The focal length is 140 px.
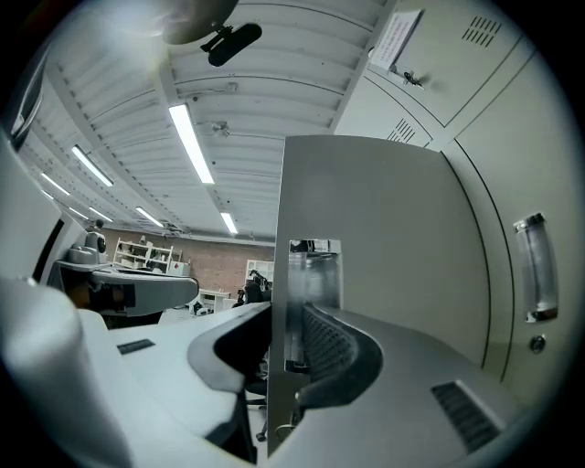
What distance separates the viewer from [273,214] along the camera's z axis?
346.3 centimetres

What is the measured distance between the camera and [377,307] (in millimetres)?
96

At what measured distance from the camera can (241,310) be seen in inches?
3.55

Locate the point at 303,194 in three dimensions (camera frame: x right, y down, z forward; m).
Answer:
(0.013, -0.038, 0.125)

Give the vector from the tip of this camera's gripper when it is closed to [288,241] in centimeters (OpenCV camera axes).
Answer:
(0.5, -4.8, 1.0)

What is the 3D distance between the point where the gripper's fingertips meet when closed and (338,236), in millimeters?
70

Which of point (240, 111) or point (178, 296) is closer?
point (178, 296)

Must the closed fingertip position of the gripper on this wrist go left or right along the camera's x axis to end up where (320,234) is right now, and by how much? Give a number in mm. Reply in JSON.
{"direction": "right", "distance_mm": 32}

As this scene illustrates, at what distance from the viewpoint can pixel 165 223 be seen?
3782 millimetres

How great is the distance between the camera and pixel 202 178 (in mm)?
1696

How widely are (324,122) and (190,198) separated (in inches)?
121.33

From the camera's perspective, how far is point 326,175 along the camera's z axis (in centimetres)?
12.6

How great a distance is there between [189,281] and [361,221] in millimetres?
175

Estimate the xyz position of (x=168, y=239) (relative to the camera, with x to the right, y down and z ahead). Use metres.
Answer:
(-4.726, 0.174, 4.348)

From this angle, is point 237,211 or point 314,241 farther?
point 237,211

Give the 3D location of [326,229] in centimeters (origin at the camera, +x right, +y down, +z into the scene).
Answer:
(3.1, -0.5, 11.3)

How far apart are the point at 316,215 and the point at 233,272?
491.1 cm

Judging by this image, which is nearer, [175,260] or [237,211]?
[237,211]

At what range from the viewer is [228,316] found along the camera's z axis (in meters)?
0.075

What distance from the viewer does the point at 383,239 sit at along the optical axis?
0.106 metres

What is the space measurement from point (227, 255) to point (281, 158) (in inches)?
152.97

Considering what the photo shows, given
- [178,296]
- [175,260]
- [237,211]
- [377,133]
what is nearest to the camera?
[178,296]

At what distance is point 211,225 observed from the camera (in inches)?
157.93

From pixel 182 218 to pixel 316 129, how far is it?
14.120 ft

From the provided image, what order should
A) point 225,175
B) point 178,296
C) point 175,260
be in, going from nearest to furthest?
point 178,296 < point 225,175 < point 175,260

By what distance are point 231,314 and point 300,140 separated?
0.598ft

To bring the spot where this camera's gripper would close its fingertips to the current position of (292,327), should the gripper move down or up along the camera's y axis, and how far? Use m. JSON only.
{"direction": "down", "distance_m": 0.021}
